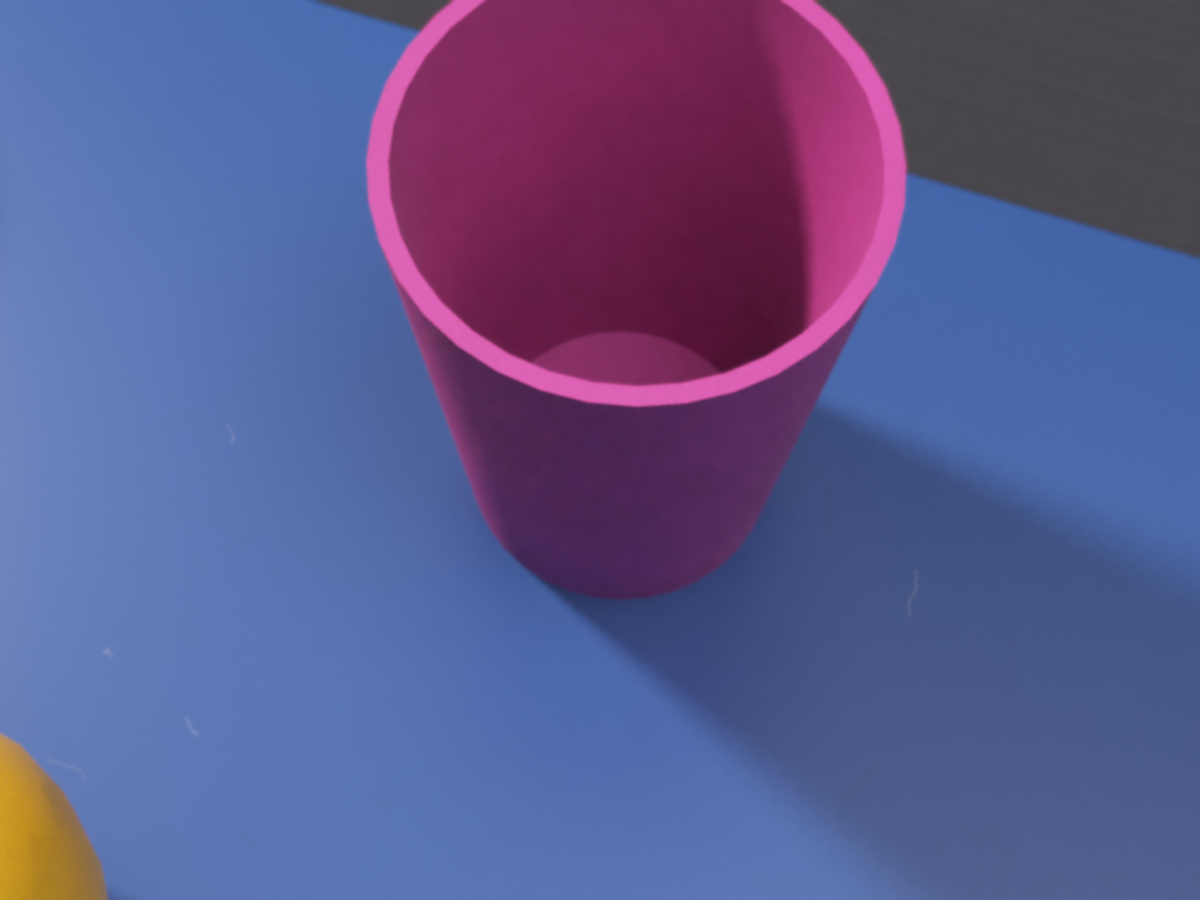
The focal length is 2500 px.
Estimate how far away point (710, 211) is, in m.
0.41
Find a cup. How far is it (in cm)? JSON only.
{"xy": [632, 261], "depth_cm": 43.3}
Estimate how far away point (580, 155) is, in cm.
40.6
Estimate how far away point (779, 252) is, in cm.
40.7
